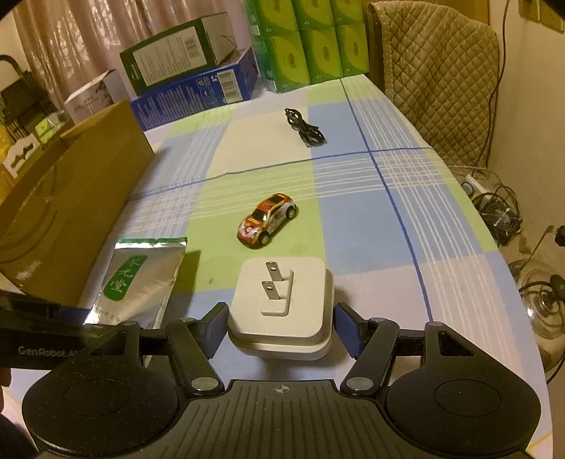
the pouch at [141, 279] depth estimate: 0.192 meters
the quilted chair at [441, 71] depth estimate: 0.505 meters
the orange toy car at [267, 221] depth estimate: 0.244 meters
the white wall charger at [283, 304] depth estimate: 0.130 meters
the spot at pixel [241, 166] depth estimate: 0.345 meters
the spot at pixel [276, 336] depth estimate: 0.122 meters
